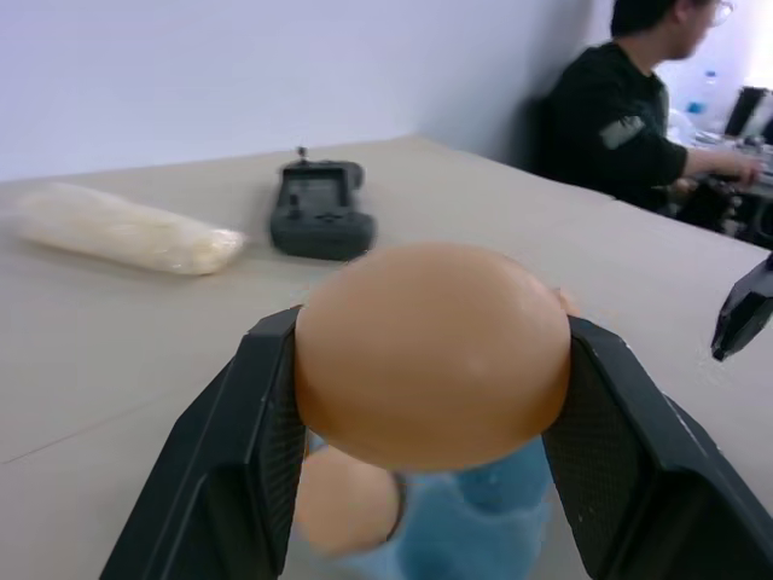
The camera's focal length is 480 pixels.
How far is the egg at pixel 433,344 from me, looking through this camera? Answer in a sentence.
Relative to the camera, the egg at pixel 433,344 sits at a depth of 76 mm.

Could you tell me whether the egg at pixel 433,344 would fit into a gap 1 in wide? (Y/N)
N

